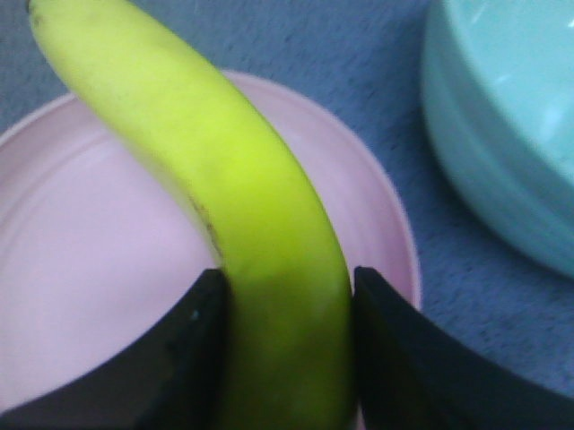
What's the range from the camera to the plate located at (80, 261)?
about 19.5 centimeters
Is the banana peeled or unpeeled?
It looks unpeeled.
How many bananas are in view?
Just one.
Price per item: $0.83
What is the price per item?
The price per item is $0.83.
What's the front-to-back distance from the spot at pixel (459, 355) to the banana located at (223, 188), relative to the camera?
about 3.1 centimeters
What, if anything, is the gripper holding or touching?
The gripper is holding a yellow-green banana.
